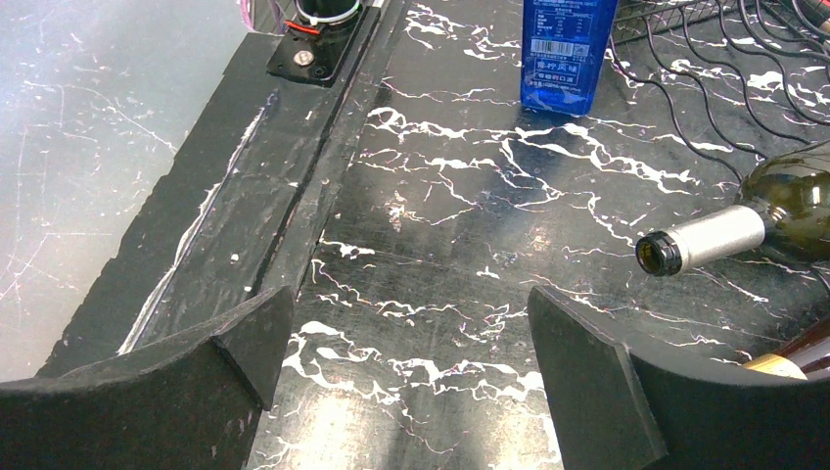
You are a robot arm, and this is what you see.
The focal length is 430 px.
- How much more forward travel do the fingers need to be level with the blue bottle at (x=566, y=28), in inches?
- 9.9 inches
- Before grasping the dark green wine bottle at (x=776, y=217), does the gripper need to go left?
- no
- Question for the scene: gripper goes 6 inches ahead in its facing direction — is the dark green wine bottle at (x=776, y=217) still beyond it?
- no
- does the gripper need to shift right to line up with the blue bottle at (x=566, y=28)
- yes
